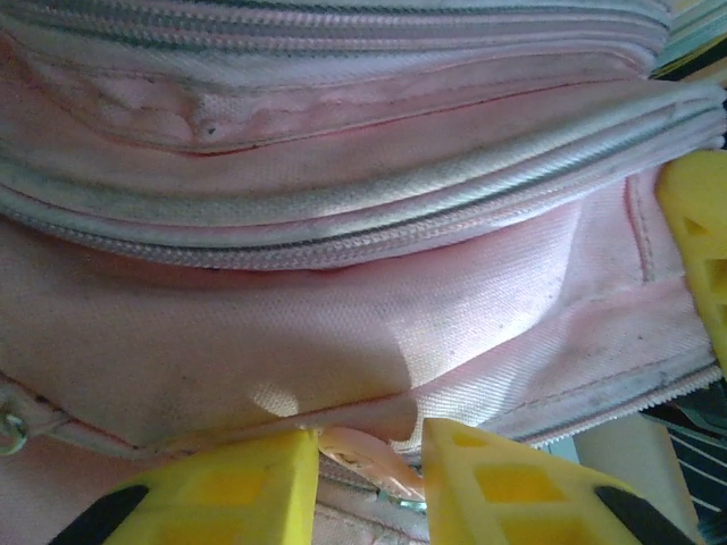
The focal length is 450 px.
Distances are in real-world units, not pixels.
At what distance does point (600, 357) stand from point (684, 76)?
30.34 inches

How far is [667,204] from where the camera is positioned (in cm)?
10.8

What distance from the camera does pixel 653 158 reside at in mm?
99

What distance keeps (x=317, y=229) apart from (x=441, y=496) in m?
0.05

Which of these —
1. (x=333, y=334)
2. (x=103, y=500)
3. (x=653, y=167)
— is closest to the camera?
(x=103, y=500)

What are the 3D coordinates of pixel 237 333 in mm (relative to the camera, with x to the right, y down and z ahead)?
(-22, 11, 81)

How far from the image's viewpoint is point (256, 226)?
0.258 ft

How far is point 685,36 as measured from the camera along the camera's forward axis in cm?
65.9

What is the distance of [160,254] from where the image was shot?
0.08 m

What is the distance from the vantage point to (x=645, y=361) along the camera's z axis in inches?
4.37

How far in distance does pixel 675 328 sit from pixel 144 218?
125mm

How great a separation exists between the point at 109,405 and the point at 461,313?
0.219 feet

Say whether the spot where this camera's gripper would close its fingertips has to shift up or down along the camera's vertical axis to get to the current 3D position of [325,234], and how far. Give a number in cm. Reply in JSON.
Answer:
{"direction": "up", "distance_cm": 4.1}

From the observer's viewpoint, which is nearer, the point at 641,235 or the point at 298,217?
the point at 298,217

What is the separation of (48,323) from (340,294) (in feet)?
0.17

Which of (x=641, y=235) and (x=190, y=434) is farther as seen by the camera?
(x=641, y=235)

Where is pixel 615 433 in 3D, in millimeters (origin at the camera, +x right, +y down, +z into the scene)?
(377, 235, 661)

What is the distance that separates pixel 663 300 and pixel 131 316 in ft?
0.40

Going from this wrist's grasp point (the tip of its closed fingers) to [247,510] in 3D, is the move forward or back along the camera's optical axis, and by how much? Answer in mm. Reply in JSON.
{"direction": "back", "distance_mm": 35}

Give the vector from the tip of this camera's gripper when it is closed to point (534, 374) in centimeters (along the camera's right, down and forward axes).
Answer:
(3.9, -1.1, 1.0)

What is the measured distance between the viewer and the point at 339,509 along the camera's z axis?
0.10 meters

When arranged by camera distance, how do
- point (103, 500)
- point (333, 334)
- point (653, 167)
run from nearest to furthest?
1. point (103, 500)
2. point (333, 334)
3. point (653, 167)

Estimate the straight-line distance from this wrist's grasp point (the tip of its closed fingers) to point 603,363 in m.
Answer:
0.06

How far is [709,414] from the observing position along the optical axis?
0.13 m

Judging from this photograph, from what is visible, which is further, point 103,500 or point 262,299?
point 262,299

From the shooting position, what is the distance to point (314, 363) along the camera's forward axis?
8.3 cm

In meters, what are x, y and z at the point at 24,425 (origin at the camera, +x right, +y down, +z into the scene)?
(-0.059, 0.027, 0.078)
